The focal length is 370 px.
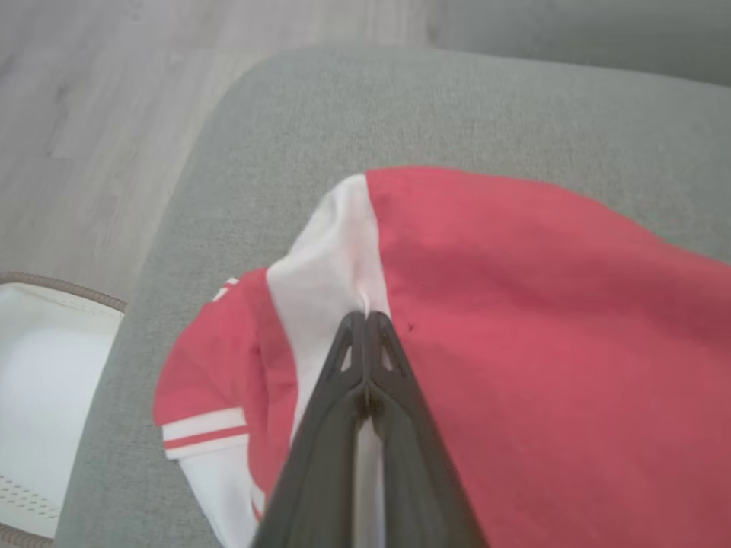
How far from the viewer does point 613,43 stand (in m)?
0.362

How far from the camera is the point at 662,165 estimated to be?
0.684 feet

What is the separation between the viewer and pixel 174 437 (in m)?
0.145

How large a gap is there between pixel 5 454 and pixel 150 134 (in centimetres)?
54.5

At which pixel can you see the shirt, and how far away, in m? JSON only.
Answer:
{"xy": [563, 343], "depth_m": 0.154}

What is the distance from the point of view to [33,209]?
24.43 inches

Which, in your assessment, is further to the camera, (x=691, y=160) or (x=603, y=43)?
(x=603, y=43)

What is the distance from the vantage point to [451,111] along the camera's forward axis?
0.228 m

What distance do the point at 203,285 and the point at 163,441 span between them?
75mm

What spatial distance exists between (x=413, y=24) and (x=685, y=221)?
80.0 centimetres

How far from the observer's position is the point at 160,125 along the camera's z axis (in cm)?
69.0

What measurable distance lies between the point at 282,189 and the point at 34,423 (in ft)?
1.459

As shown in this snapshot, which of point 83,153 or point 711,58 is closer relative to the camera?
point 711,58

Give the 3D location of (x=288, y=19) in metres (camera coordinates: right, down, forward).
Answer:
(-0.166, -0.549, 0.810)

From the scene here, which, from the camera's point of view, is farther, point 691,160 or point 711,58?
point 711,58

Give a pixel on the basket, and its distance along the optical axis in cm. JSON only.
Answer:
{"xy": [15, 358], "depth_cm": 43.2}

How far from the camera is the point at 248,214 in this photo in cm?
20.2

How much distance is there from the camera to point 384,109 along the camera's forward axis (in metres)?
0.231

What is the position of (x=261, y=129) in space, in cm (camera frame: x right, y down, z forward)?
(-6.3, -8.7, 22.8)
